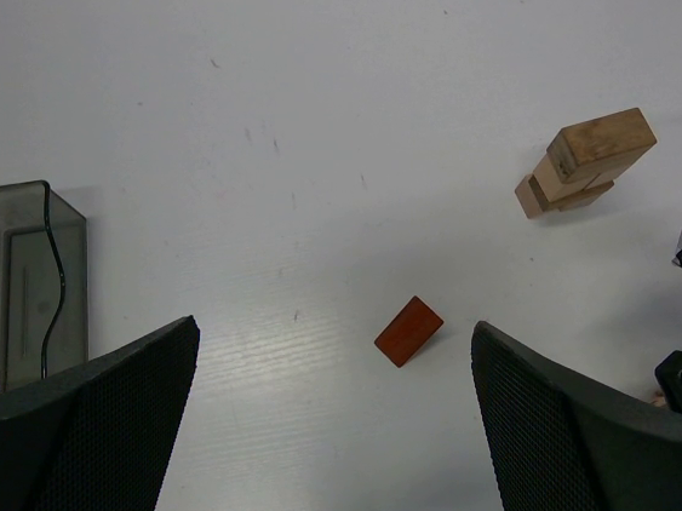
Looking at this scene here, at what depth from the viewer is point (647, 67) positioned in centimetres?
46.0

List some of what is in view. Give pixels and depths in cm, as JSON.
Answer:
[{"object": "dark bin", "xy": [26, 277], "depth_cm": 40.2}, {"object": "reddish-brown wedge", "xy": [407, 331], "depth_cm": 36.4}]

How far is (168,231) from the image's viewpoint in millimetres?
414

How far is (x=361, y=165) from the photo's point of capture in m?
0.43

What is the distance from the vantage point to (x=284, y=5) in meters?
0.48

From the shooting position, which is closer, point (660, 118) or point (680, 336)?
point (680, 336)

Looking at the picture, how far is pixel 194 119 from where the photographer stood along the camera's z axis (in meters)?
0.45

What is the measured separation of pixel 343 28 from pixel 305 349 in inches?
12.50

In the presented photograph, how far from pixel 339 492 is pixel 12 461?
0.32 m

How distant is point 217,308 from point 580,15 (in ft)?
1.50

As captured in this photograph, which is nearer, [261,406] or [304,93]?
[261,406]

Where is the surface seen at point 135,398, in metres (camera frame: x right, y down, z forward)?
(-0.046, 0.032, 0.106)

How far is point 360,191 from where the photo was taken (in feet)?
1.39

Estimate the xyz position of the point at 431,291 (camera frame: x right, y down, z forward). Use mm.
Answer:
(76, 30, 396)

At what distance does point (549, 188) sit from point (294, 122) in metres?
0.23

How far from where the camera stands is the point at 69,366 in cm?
36.7

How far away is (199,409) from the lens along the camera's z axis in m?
0.37

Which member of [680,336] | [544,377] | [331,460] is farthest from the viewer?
[680,336]
